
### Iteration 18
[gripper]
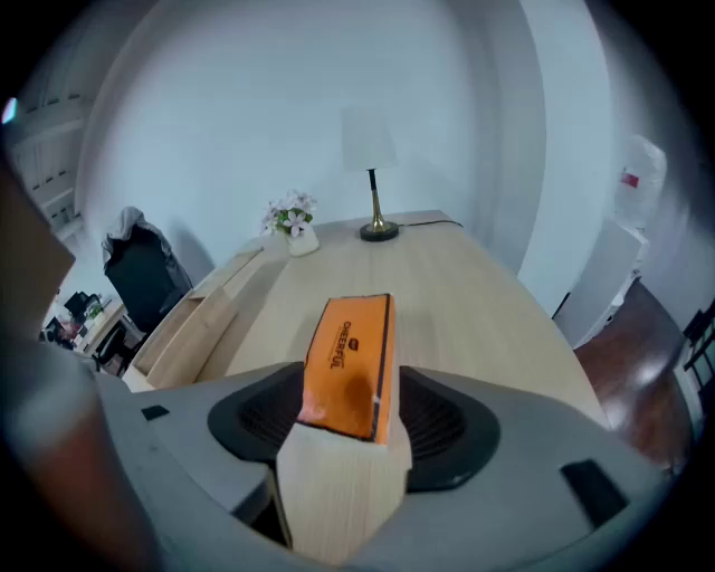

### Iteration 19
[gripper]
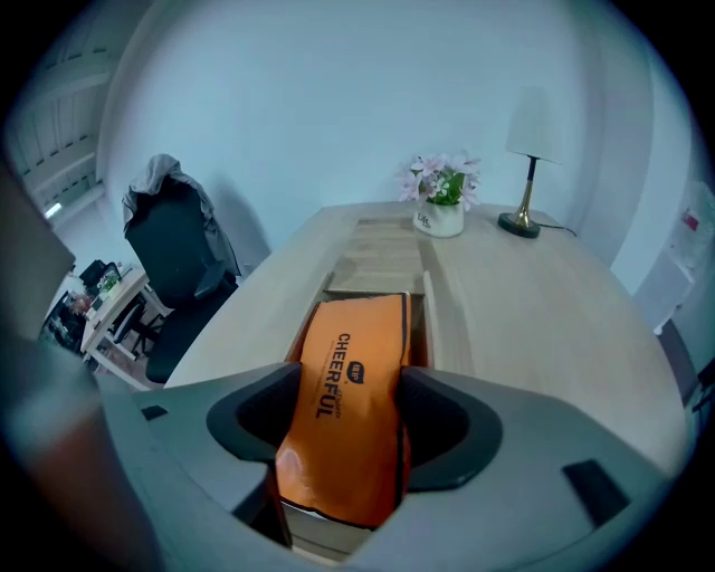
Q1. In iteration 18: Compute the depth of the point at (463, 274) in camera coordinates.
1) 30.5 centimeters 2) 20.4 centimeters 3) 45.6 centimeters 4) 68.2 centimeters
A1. 1)

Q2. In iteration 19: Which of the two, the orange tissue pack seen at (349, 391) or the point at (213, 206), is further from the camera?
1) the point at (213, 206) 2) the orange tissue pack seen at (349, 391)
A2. 1)

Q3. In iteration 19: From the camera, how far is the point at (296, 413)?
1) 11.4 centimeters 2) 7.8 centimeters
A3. 2)

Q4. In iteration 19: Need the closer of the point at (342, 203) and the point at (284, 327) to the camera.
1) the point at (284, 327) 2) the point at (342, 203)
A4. 1)

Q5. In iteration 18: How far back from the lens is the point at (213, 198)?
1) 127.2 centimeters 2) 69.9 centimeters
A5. 2)

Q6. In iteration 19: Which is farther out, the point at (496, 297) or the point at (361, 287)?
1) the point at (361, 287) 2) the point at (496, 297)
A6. 2)

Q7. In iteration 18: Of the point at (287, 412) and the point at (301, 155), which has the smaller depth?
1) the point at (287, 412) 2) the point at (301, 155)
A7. 1)

